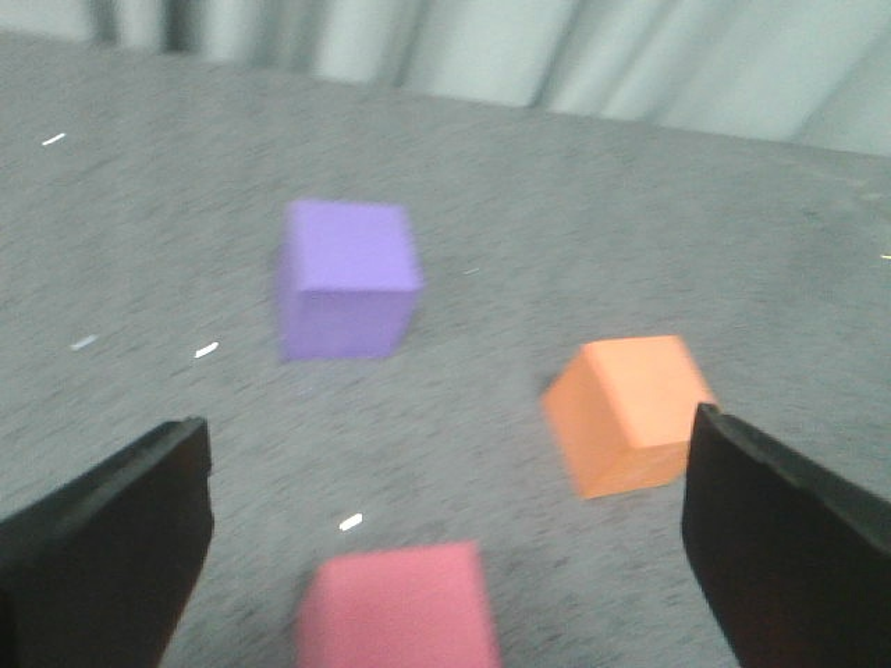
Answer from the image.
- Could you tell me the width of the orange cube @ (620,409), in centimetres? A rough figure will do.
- 8 centimetres
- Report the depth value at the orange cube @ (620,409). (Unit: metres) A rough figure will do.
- 0.33 metres
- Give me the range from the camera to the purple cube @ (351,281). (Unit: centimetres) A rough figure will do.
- 33 centimetres
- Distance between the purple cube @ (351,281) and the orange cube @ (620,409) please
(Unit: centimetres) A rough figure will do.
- 15 centimetres
